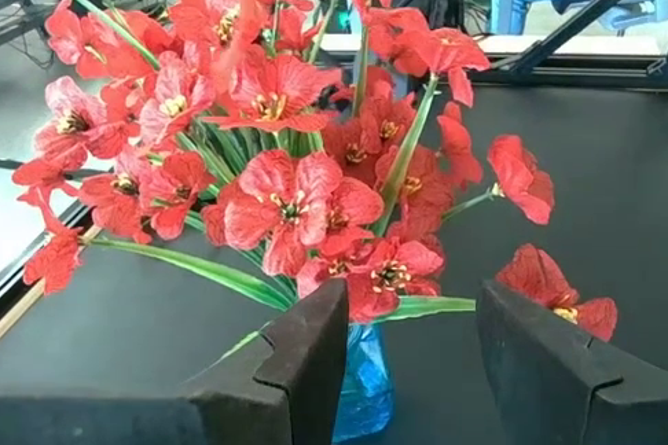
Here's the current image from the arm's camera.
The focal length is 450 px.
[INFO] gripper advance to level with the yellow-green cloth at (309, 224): not found
[INFO] red bouquet (x, y): (293, 166)
